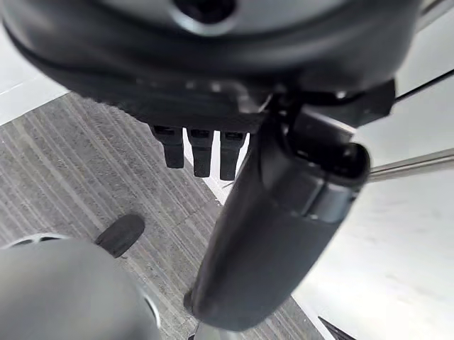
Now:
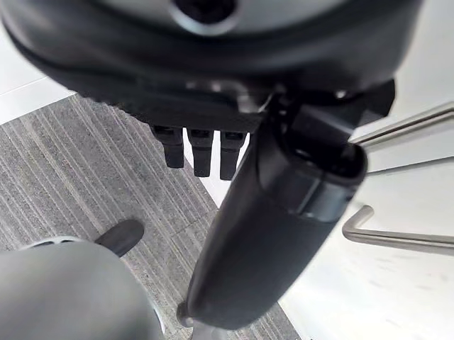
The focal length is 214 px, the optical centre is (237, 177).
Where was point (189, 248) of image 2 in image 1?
[191, 239]
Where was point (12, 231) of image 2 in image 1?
[12, 235]
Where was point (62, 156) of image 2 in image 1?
[57, 157]
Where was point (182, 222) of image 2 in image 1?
[182, 214]
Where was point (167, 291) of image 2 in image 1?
[172, 282]
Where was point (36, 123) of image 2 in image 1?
[28, 125]
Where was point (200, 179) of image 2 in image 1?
hidden
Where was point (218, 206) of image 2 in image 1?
[216, 196]
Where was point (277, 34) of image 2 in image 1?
on the gripper
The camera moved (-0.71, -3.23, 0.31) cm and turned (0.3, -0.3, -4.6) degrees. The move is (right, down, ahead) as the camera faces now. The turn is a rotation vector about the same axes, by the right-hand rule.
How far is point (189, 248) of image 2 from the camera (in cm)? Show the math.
In image 1: (191, 239)
Lens distortion: small
Corrected for the turn = (191, 239) rotated by (-0.3, 0.3, 4.6) degrees = (187, 236)
Shift in y = 236 - 248 = -12 px
Pixels from centre = 236 - 177 = 59 px
Depth = (focal length * move down - pixels from centre * move ahead) / shift = (214 * (-3.23) - 59 * 0.31) / (-12) = (-691.22 - 18.29) / (-12) = -709.51 / (-12) = 59.1 cm
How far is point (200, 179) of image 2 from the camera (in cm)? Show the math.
In image 1: hidden, so can't triangulate
Depth by eye: about 62.5 cm
